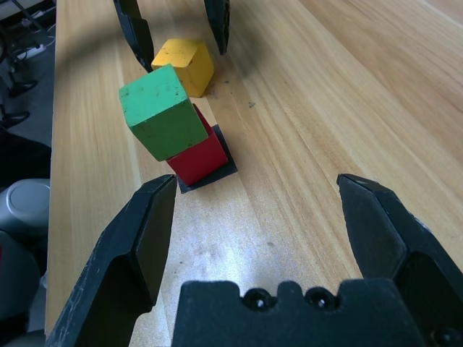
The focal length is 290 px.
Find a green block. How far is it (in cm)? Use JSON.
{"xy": [160, 113], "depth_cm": 17.6}
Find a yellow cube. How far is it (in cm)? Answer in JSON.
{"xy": [189, 57], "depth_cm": 26.1}
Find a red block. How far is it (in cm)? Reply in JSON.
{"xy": [203, 158], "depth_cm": 22.0}
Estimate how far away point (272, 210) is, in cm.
20.7
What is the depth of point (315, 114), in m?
0.240
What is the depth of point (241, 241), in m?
0.201
